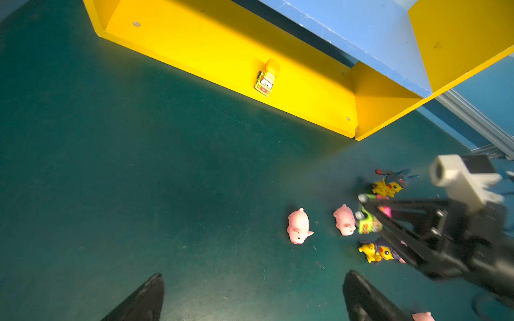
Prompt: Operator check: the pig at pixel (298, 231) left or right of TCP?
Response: Right

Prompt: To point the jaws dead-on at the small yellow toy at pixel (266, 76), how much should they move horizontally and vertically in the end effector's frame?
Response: Right 2.2 centimeters and up 8.9 centimeters

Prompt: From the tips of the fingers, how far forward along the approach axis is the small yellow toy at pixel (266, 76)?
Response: 27.2 centimeters

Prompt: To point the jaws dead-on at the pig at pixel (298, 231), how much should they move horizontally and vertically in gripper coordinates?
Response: Right 6.5 centimeters and down 9.7 centimeters

